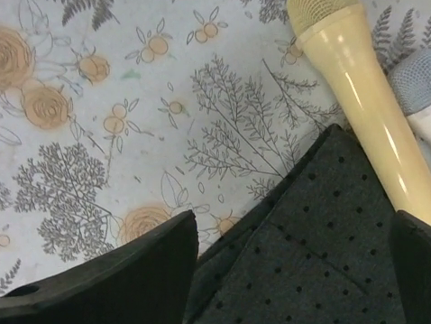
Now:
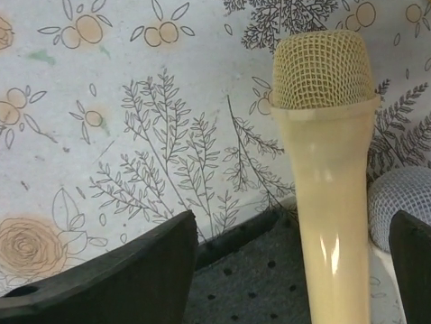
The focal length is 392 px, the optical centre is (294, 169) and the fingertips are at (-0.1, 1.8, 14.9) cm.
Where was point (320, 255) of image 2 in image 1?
[372, 132]
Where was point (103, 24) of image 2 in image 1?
[166, 39]
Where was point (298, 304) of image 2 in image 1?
[373, 191]
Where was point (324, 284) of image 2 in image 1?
[385, 152]
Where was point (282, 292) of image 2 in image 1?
[358, 182]
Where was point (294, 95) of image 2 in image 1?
[311, 14]
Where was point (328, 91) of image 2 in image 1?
[331, 3]
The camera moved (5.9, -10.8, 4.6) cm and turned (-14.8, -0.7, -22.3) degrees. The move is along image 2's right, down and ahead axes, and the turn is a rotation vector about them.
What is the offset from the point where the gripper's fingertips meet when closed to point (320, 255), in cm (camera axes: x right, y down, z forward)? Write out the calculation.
Same point in image 1: (372, 132)
Lens distortion: small
With the camera's turn undone = (372, 132) rotated by (14.8, 0.7, 22.3) degrees = (410, 63)
Disparity in y = 63 - 255 = -192 px
Pixels from centre = 63 - 169 = -106 px
Depth = (focal length × move down - pixels from centre × move ahead) / disparity = (392 × (-10.8) - (-106) × 4.6) / (-192) = (-4233.6 - (-487.6)) / (-192) = -3746 / (-192) = 19.5 cm
Right of the camera = (x - centre x) × depth / focal length = (320 - 294) × 19.5 / 392 = 1.3 cm
Down from the camera = (y - centre y) × depth / focal length = (255 - 169) × 19.5 / 392 = 4.3 cm
Offset = (right, down, depth) - fingertips = (1.3, 4.3, 19.5) - (-0.1, 1.8, 14.9) = (1.4, 2.5, 4.6) cm
Would closing now pinch that exact spot? no
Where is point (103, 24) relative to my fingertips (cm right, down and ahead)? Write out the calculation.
Same point in image 1: (166, 39)
Lens distortion: small
With the camera's turn undone = (166, 39) rotated by (14.8, 0.7, 22.3) degrees = (241, -130)
Disparity in y = -130 - 24 = -154 px
Pixels from centre = -130 - 169 = -299 px
Depth = (focal length × move down - pixels from centre × move ahead) / disparity = (392 × (-10.8) - (-299) × 4.6) / (-154) = (-4233.6 - (-1375.4)) / (-154) = -2858.2 / (-154) = 18.6 cm
Right of the camera ≈ -9.2 cm
Down from the camera ≈ -6.9 cm
Offset = (right, down, depth) - fingertips = (-9.2, -6.9, 18.6) - (-0.1, 1.8, 14.9) = (-9.1, -8.7, 3.7) cm
Would closing now pinch that exact spot? no
